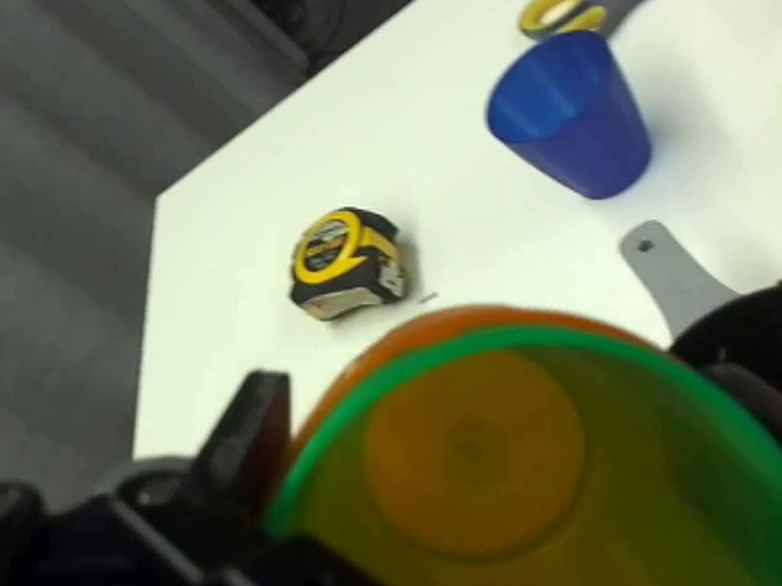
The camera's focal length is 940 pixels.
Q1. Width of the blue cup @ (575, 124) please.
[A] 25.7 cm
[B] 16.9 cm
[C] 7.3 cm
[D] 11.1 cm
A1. C

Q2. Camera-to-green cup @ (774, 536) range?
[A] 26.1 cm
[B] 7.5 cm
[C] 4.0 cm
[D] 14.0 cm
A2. D

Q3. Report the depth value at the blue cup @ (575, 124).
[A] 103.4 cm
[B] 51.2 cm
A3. B

